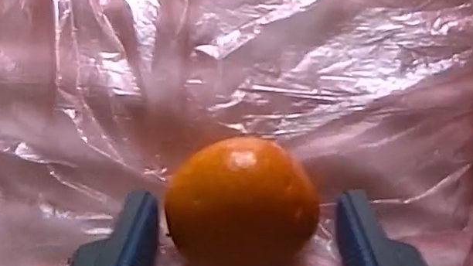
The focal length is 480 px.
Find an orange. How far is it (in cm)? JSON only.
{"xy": [241, 206], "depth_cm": 10.3}
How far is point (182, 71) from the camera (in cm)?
15.0
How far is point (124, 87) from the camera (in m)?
0.147
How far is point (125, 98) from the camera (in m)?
0.145
